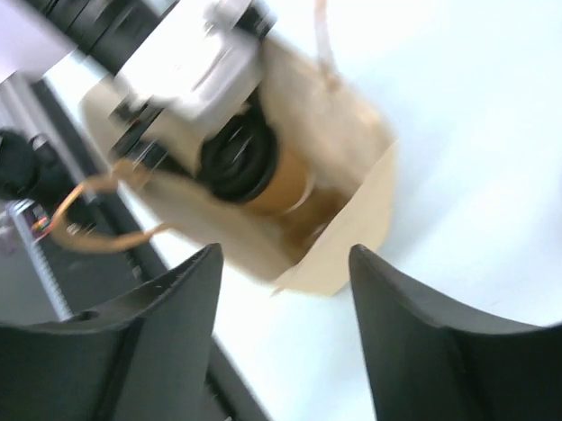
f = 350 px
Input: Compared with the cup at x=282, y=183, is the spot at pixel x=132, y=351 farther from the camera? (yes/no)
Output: no
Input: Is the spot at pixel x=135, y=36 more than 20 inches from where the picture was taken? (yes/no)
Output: no
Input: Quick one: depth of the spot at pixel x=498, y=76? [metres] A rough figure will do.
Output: Looks like 0.48 metres.
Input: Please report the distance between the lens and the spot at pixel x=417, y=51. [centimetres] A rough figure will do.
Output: I'd say 52 centimetres.
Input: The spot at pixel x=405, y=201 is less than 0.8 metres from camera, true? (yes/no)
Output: yes
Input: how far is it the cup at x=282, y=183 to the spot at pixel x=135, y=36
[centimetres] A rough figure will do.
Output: Just about 17 centimetres.
